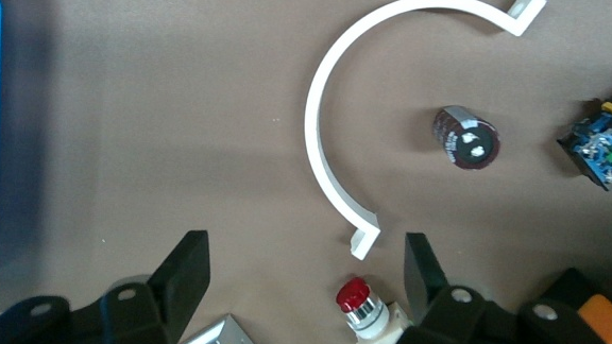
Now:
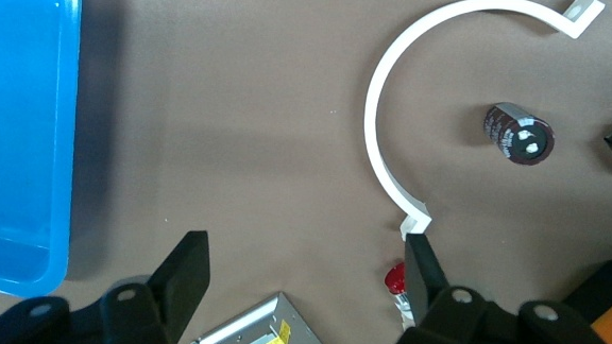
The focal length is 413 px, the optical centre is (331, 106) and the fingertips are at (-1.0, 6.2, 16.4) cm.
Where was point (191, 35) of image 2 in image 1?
[124, 42]
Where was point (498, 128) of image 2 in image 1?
[443, 131]
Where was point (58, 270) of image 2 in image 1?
out of view
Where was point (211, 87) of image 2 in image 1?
[147, 97]
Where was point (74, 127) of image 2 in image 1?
out of view
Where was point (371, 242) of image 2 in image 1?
[321, 257]
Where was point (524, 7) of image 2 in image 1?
[467, 6]
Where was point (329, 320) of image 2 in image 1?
[281, 342]
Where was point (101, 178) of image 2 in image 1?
[32, 197]
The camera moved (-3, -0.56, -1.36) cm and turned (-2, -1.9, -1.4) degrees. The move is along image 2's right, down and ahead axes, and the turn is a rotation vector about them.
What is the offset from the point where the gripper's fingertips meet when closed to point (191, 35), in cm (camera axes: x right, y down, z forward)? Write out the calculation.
Same point in image 1: (124, 42)
Lens distortion: small
Corrected for the turn = (124, 42) rotated by (2, 1.9, 1.4) degrees = (141, 23)
Shift in x = 141 − 191 = -50 px
Pixels from centre = 141 − 331 = -190 px
Depth = (focal length × move right − pixels from centre × move ahead) / shift = (413 × (-3) − (-190) × (-1.36)) / (-50) = (-1239 − 258.4) / (-50) = -1497.4 / (-50) = 29.9 cm
Right of the camera = (x − centre x) × depth / focal length = (191 − 331) × 29.9 / 413 = -10.1 cm
Down from the camera = (y − centre y) × depth / focal length = (35 − 106) × 29.9 / 413 = -5.1 cm
From the fingertips = (right, down, depth) − fingertips = (-10.1, -5.1, 29.9) − (-1.0, 6.2, 16.4) = (-9.1, -11.3, 13.5) cm
If I closed now, would that point be between the fingertips? no
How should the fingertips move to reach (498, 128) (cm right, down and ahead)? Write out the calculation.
Same point in image 1: (443, 131)
Lens distortion: small
Corrected for the turn = (443, 131) rotated by (2, 1.9, 1.4) degrees = (457, 120)
Shift in x = 457 − 498 = -41 px
Pixels from centre = 457 − 331 = 126 px
Depth = (focal length × move right − pixels from centre × move ahead) / shift = (413 × (-3) − 126 × (-1.36)) / (-41) = (-1239 − (-171.36)) / (-41) = -1067.64 / (-41) = 26.0 cm
Right of the camera = (x − centre x) × depth / focal length = (498 − 331) × 26.0 / 413 = 10.5 cm
Down from the camera = (y − centre y) × depth / focal length = (128 − 106) × 26.0 / 413 = 1.4 cm
From the fingertips = (right, down, depth) − fingertips = (10.5, 1.4, 26.0) − (-1.0, 6.2, 16.4) = (11.5, -4.8, 9.6) cm
If I closed now, would that point be between the fingertips? no
